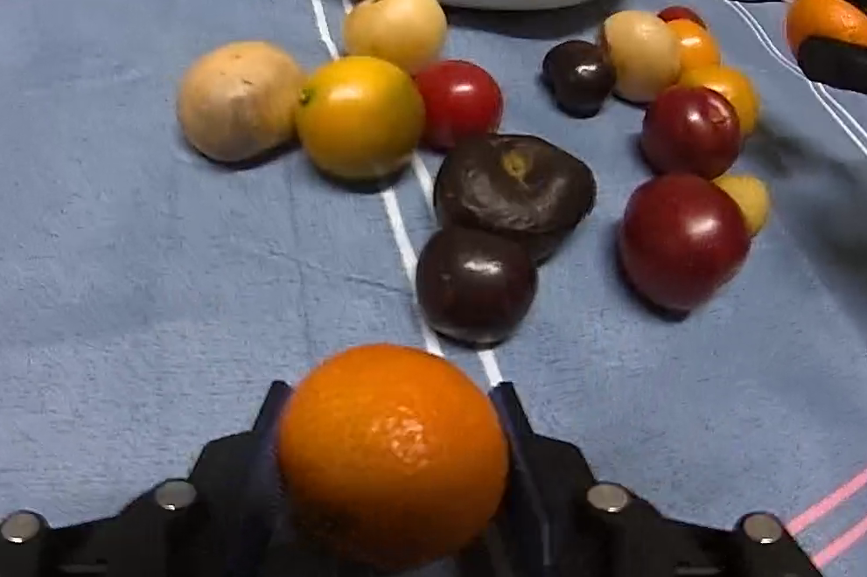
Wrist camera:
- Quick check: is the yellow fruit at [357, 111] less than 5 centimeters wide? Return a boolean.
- True
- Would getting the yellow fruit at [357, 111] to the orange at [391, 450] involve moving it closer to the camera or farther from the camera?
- Closer.
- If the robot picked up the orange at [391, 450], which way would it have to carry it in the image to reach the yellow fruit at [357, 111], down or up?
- Up.
